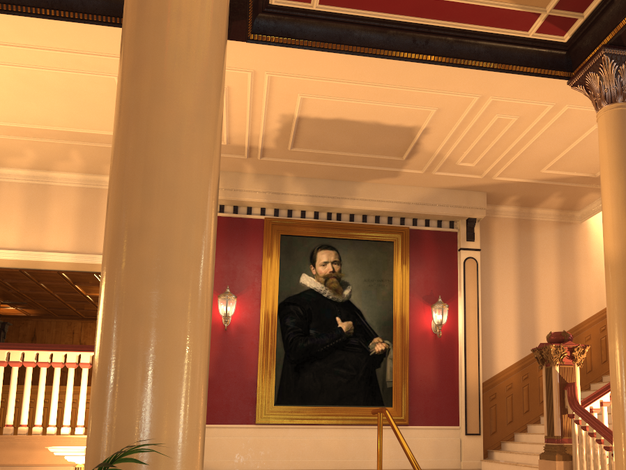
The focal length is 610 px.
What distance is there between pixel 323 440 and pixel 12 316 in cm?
914

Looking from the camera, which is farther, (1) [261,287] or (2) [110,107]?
(1) [261,287]

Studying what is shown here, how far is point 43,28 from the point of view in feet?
22.9

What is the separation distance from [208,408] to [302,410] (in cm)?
149

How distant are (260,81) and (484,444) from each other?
22.8 feet

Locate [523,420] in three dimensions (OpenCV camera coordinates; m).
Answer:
(3.79, 3.25, 10.22)

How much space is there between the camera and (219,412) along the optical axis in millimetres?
9443

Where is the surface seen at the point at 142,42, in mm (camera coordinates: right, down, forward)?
(-548, -602, 2095)

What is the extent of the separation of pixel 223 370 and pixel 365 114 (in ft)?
14.7

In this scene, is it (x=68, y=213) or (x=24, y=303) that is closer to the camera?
(x=68, y=213)

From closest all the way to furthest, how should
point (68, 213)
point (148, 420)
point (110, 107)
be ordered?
point (148, 420), point (110, 107), point (68, 213)

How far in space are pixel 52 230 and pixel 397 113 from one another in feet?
19.3

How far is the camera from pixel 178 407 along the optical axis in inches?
69.3

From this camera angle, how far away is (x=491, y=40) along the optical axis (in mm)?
6581

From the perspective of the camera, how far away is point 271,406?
9.54 m

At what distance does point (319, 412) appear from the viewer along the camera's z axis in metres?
9.57

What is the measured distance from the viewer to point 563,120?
27.5 ft

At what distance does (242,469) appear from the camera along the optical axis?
361 inches

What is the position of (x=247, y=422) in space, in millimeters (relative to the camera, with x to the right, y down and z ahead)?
(-1025, 2989, 9438)

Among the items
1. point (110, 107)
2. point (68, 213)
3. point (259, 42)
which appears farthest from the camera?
point (68, 213)

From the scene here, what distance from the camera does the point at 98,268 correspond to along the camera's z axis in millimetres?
10442

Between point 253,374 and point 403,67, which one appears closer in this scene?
point 403,67

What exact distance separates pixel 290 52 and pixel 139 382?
598 centimetres
